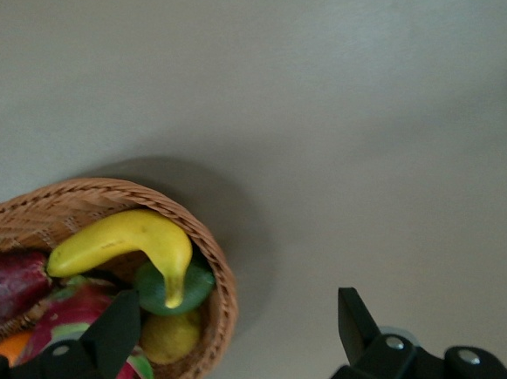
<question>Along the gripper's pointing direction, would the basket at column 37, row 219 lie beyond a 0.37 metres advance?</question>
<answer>nope</answer>
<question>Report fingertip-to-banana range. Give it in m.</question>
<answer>0.165 metres from the fingertips.</answer>
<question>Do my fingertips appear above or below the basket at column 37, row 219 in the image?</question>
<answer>In the image, the fingertips are below the basket at column 37, row 219.</answer>
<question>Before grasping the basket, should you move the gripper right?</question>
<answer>nope</answer>
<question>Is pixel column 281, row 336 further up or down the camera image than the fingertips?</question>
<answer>Pixel column 281, row 336 is further down in the camera image.</answer>
